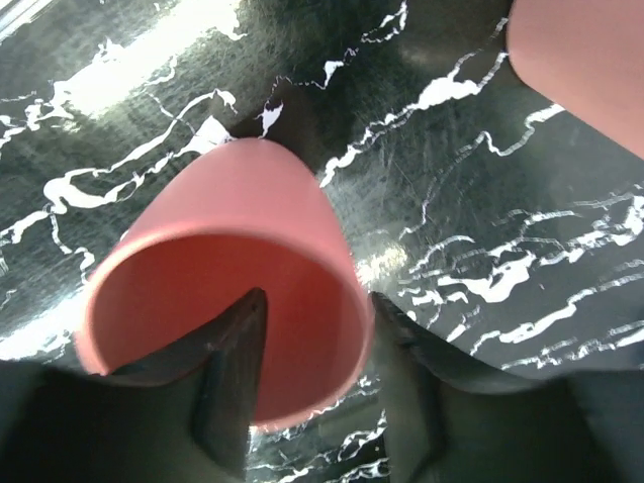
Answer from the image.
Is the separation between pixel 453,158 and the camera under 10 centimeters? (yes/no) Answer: No.
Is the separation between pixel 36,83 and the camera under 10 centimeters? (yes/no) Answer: No.
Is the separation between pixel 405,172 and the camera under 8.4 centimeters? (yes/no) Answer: No.
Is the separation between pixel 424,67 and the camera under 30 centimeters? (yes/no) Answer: Yes.
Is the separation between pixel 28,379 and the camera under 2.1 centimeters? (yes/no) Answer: No.
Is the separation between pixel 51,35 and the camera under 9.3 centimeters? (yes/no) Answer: No.
